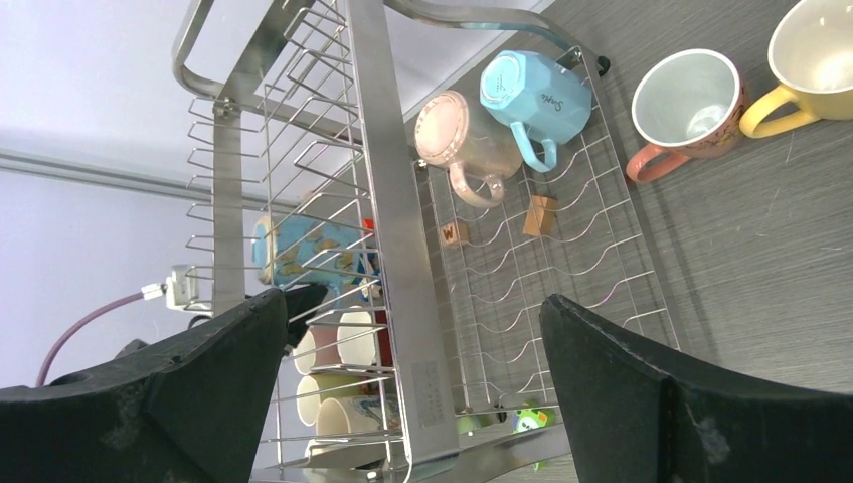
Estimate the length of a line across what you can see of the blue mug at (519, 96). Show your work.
True size ≈ 12.5 cm
Opposite edges: (483, 70), (574, 136)
Size in pixels = √((574 - 483)² + (136 - 70)²) = 112 px
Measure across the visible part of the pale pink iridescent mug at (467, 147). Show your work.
True size ≈ 13.1 cm
Opposite edges: (425, 105), (502, 182)
Size in pixels = √((502 - 425)² + (182 - 105)²) = 109 px
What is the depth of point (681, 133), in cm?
43.2
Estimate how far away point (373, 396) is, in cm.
68.8
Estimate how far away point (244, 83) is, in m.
0.430
